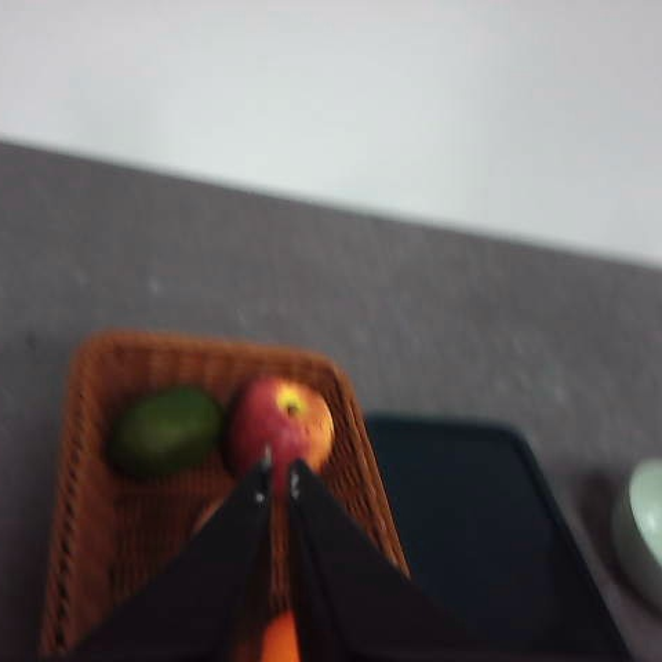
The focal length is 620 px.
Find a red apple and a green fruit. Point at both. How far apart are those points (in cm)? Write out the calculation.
Red apple: pixel (282, 414), depth ~ 40.1 cm
Green fruit: pixel (167, 433), depth ~ 38.7 cm
Offset in the image plane ~ 7.1 cm
Depth offset = 40.1 - 38.7 = 1.4 cm
Total distance = sqrt(offset in the image plane**2 + depth offset**2) = sqrt(7.1**2 + 1.4**2) = 7.2 cm
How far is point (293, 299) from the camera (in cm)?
61.9
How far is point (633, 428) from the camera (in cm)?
64.6
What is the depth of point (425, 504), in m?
0.486
